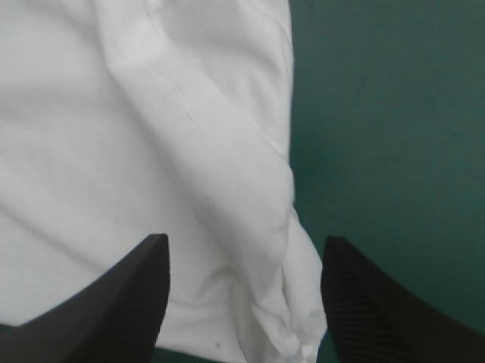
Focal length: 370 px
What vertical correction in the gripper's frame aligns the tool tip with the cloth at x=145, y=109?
up: 3 centimetres

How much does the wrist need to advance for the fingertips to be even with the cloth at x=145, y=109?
about 10 centimetres

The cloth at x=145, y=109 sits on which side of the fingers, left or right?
left

